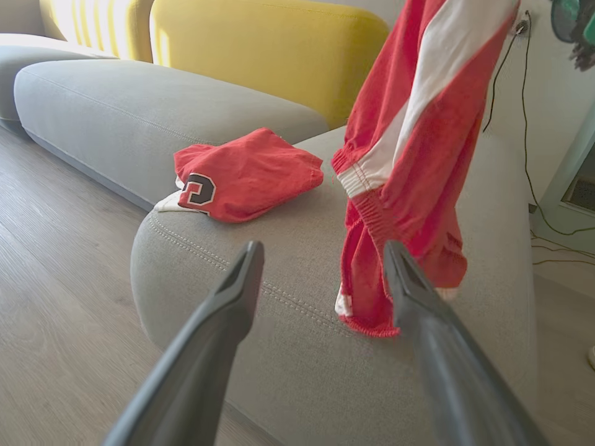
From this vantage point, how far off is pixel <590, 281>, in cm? The depth is 100.8 cm.
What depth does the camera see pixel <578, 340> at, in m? 0.794 m from the camera.
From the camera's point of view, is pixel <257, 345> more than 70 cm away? no
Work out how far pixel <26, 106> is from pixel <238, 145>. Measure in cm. It comes to 125.3 cm.
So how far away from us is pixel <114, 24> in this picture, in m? Approximately 1.629 m.
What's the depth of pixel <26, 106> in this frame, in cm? Approximately 120.1 cm.
